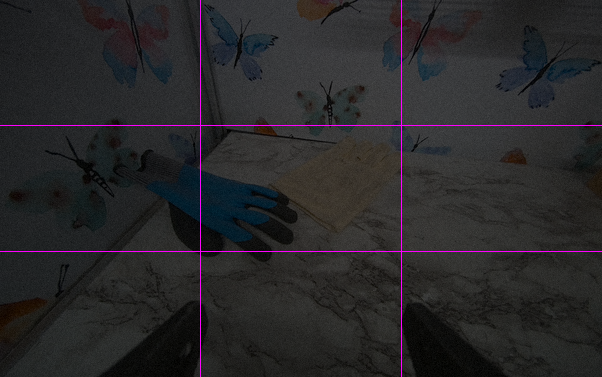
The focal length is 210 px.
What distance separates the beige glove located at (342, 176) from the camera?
0.355m
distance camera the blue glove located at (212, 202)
0.265m
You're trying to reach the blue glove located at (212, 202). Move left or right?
left
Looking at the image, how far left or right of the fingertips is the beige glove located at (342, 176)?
right: 0.065m
